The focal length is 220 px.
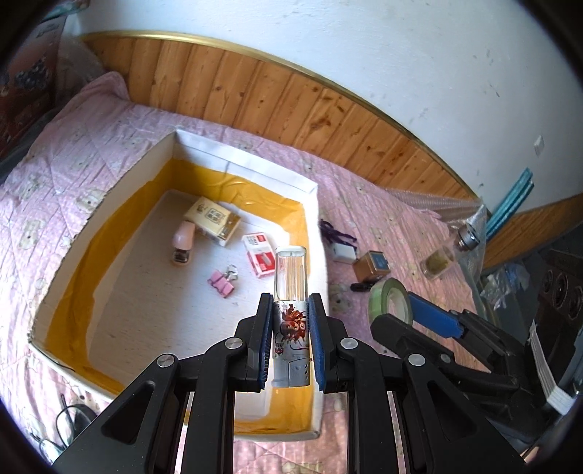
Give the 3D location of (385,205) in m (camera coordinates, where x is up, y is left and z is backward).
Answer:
(0.116, -0.311, -0.667)

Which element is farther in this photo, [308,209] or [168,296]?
[308,209]

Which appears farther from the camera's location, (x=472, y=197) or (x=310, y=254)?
(x=472, y=197)

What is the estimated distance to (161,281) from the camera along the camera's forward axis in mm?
253

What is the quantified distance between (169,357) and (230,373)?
0.025 metres

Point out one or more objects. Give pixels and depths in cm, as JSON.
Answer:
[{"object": "bed", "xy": [364, 204], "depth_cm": 60.9}, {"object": "lighter", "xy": [290, 288], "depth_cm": 12.4}, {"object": "box", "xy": [240, 168], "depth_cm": 30.3}]

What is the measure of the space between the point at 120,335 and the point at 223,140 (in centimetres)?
47.6

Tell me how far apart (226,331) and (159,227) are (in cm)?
17.8

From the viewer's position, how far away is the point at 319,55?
41.7 cm

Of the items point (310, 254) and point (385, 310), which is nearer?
point (385, 310)

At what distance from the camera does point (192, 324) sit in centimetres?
24.2

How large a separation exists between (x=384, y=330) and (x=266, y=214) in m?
0.282

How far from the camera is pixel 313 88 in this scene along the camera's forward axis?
1.594 ft

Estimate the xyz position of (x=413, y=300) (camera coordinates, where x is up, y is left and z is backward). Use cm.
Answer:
(-4.5, -9.7, -15.1)

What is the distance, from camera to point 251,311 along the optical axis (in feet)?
0.941

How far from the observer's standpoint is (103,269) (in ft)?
0.606

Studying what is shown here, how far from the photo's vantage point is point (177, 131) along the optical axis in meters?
0.256

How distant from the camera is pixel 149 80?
0.412 meters
